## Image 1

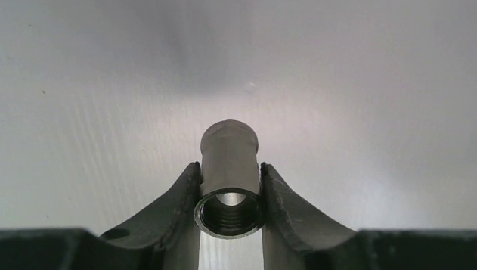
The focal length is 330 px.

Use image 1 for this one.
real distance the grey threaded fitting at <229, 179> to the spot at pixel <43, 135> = 11.6 centimetres
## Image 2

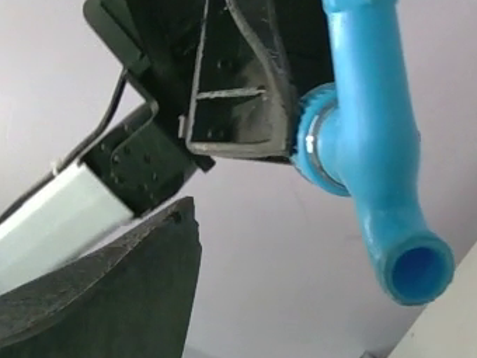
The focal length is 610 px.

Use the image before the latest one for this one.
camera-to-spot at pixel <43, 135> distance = 16.9 centimetres
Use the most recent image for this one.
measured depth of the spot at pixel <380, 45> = 14.5 centimetres
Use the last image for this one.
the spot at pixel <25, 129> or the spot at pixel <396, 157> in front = The spot at pixel <396, 157>
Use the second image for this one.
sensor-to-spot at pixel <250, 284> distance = 86.0 centimetres
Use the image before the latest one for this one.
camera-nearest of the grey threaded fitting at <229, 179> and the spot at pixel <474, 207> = The grey threaded fitting at <229, 179>
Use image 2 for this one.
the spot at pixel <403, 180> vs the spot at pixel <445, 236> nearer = The spot at pixel <403, 180>
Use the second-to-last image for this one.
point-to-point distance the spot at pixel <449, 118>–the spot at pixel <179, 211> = 19.7 centimetres
